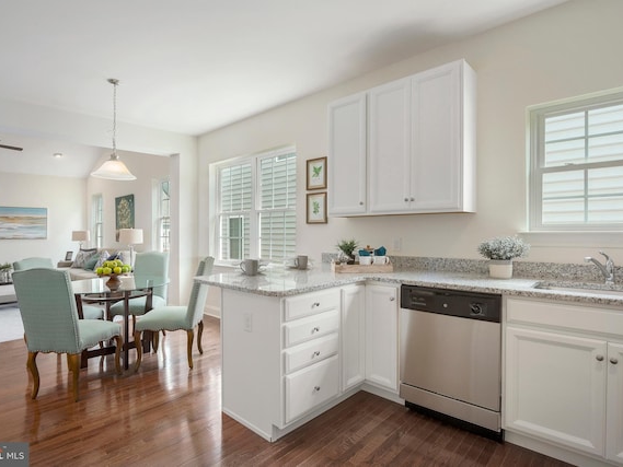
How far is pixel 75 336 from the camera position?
2.54 m

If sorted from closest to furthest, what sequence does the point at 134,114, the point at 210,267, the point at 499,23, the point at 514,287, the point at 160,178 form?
the point at 514,287 → the point at 499,23 → the point at 210,267 → the point at 134,114 → the point at 160,178

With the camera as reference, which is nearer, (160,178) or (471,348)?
(471,348)

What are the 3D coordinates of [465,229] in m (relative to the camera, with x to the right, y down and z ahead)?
(1.21, -0.03, 2.81)

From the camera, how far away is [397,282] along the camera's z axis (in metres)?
2.50

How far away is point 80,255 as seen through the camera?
773 centimetres

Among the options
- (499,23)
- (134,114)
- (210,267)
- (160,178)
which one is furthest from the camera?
(160,178)

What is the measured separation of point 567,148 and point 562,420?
174cm

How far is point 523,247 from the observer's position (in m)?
2.38

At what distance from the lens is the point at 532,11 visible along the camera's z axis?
248 centimetres

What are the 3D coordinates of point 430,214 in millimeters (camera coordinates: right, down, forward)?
(995, -155, 2976)

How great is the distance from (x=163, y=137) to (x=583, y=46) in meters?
4.83

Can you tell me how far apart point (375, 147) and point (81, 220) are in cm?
923

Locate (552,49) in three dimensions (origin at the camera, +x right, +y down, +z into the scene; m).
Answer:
(1.64, -1.25, 2.44)

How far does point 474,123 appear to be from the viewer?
8.86ft

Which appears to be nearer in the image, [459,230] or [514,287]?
[514,287]

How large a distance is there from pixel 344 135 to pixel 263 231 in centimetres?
193

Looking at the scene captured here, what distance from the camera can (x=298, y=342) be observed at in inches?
85.7

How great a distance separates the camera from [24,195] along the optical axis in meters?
8.38

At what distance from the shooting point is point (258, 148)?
178 inches

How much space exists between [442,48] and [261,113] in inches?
91.1

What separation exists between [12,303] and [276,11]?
641 centimetres

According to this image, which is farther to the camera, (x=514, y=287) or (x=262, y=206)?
(x=262, y=206)
